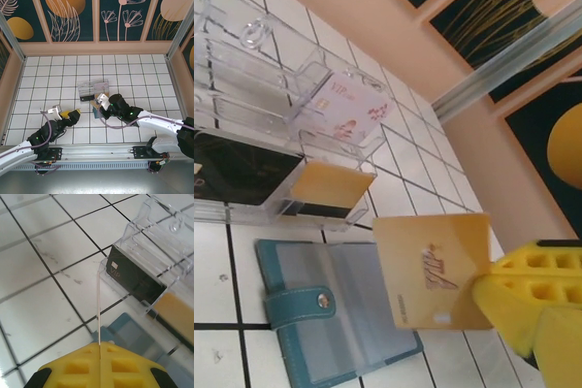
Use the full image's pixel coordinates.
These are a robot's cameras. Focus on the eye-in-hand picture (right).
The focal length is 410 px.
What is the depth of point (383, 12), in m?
0.716
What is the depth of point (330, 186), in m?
0.326
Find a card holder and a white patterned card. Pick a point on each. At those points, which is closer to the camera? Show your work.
Card holder: pixel (336, 324), depth: about 29.0 cm
White patterned card: pixel (347, 107), depth: about 33.0 cm
Compare the depths: 29.0 < 33.0
Closer to the camera: card holder
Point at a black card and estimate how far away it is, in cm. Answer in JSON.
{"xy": [223, 169], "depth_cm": 25.4}
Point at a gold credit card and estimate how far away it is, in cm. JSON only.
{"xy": [429, 273], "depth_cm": 21.2}
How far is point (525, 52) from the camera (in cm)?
85.7
